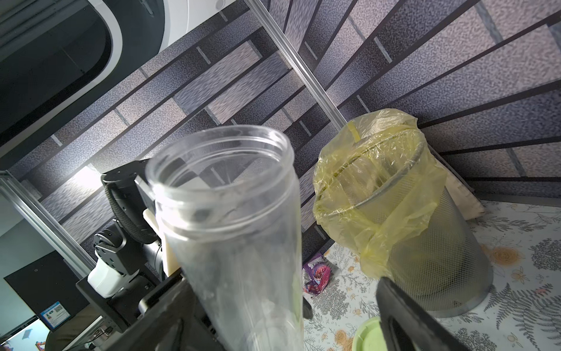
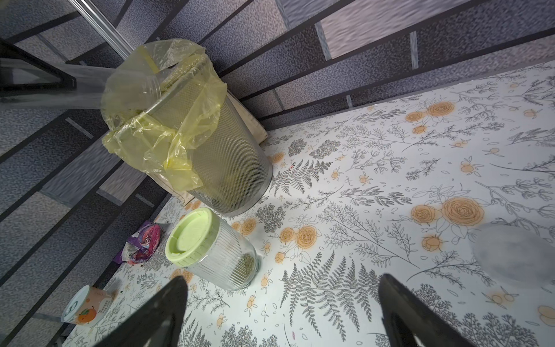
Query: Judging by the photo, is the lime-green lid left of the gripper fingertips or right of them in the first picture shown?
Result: Right
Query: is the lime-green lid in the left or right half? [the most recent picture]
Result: Left
